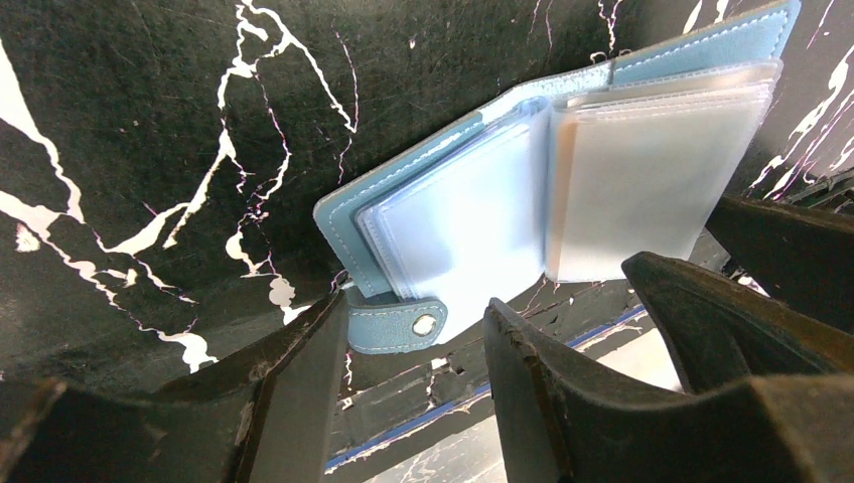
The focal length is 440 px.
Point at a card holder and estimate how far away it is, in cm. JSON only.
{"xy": [573, 176], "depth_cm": 15.1}
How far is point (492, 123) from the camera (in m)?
0.132
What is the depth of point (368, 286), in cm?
14.9
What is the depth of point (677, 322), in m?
0.140
